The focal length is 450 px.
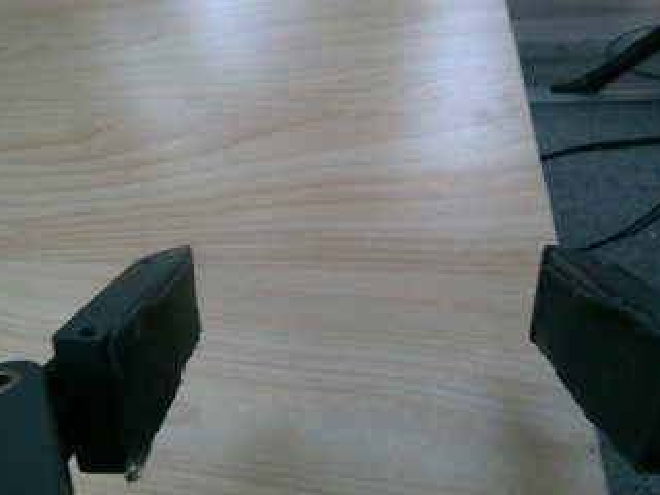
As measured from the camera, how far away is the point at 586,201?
0.930 meters

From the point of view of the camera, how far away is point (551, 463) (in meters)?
0.102

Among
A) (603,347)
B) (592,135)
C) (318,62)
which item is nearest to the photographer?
(603,347)

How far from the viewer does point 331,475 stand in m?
0.107

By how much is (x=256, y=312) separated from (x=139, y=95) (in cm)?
16.4

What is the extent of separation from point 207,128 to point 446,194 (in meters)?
0.117

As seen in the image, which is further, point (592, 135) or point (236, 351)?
point (592, 135)

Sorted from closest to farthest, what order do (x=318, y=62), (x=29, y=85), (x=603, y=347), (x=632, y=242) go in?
1. (x=603, y=347)
2. (x=318, y=62)
3. (x=29, y=85)
4. (x=632, y=242)

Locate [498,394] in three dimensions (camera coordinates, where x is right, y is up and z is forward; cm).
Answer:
(4.3, -3.8, 11.4)

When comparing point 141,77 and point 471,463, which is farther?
point 141,77

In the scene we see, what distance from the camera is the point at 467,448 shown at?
0.350 feet

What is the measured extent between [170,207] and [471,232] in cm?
11.5

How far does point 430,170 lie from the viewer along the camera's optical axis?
170mm

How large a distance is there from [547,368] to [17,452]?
113 millimetres

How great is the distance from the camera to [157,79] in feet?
0.822

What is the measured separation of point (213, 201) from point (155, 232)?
0.081 feet

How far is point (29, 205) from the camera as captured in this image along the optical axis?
0.193 meters

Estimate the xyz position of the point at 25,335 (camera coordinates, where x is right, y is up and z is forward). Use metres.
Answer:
(-0.101, -0.029, 0.148)

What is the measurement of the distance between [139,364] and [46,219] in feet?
0.486

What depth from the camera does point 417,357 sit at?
0.123 metres

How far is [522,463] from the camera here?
103 millimetres

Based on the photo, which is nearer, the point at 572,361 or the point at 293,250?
the point at 572,361

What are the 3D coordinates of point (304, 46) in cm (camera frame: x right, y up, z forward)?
(-1.4, 11.3, 25.0)
